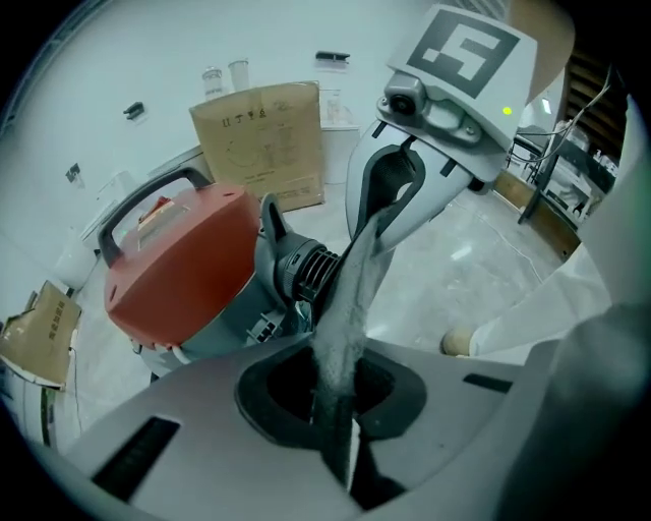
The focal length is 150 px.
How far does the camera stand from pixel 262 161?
63.4 centimetres

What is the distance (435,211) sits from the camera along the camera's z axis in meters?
0.092

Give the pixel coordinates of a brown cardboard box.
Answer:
[263, 141]

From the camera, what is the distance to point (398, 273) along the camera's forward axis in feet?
1.863

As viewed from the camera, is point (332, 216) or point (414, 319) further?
point (332, 216)

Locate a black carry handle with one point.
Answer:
[154,192]

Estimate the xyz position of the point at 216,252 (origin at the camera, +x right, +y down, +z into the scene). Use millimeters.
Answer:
(-78, -4, 99)

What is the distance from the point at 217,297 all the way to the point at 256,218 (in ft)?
0.252

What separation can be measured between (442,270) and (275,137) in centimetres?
94.1

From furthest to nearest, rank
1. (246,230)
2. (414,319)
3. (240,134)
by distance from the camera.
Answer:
(240,134)
(414,319)
(246,230)

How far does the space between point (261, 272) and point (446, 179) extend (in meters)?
0.160

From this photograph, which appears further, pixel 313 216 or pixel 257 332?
pixel 313 216

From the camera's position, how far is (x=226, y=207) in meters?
0.103

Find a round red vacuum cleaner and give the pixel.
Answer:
(172, 265)

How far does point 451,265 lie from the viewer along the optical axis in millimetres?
574

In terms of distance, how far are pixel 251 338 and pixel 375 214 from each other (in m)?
0.168

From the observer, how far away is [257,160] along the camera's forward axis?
0.621 metres

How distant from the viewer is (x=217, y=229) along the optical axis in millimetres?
97

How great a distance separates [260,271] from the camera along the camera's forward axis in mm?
130

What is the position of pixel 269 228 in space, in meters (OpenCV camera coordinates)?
(-0.043, -0.024, 0.118)
